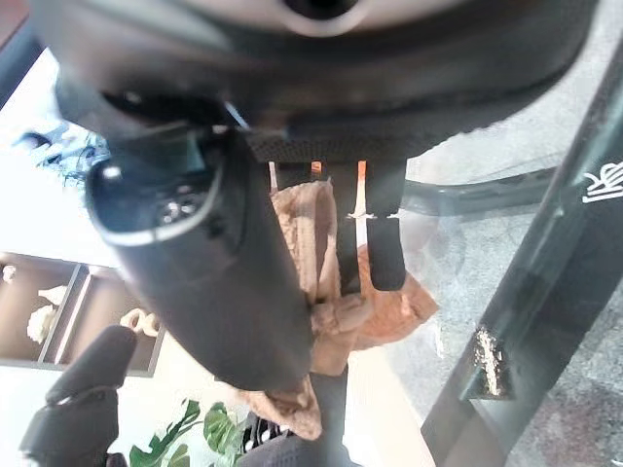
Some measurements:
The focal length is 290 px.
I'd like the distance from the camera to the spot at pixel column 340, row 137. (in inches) Roughly 2.5 inches.
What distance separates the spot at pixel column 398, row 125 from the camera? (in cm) Roughly 5.9 centimeters.
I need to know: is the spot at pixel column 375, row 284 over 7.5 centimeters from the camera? Yes.
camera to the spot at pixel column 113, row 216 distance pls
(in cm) Roughly 5.2 centimeters.
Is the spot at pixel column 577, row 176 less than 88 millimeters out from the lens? No.
